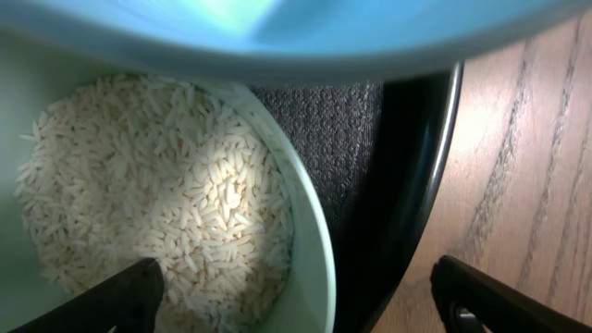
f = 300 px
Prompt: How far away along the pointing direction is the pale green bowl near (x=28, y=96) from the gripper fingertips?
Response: 0.02 m

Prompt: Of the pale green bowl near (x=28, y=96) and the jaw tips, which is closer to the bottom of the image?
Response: the jaw tips

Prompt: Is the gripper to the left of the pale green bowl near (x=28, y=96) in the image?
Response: no

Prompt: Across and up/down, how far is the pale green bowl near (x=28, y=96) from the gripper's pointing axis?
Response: 0.08 m to the left; 0.05 m up

